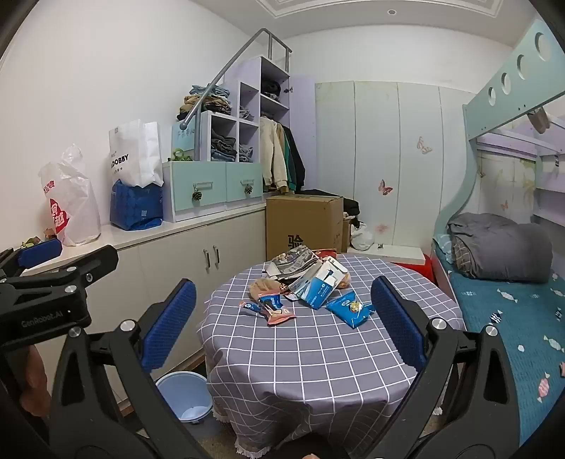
Find the depth of the white cupboards at pixel (x=176, y=261).
Answer: About 86.2 centimeters.
Length of the straight line joining the blue snack bag at pixel (x=349, y=307) and the printed paper packet at pixel (x=292, y=263)?
Answer: About 20.6 centimeters.
What's the difference between how far the blue snack bag at pixel (x=349, y=307) is and how far the round table at pixel (x=317, y=353) is from the camera?
Answer: About 9.0 centimeters.
